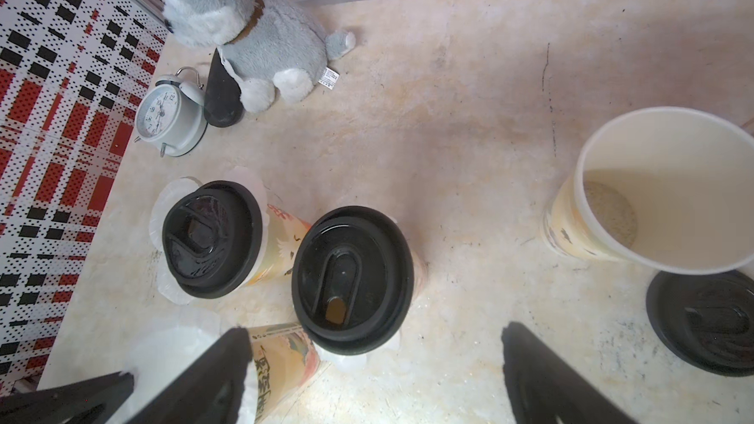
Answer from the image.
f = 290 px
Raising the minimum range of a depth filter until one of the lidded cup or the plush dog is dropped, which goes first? the lidded cup
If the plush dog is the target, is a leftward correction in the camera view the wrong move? no
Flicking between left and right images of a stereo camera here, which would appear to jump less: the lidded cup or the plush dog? the plush dog
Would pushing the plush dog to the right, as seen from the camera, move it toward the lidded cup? yes
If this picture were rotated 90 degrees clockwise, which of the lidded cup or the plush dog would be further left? the lidded cup
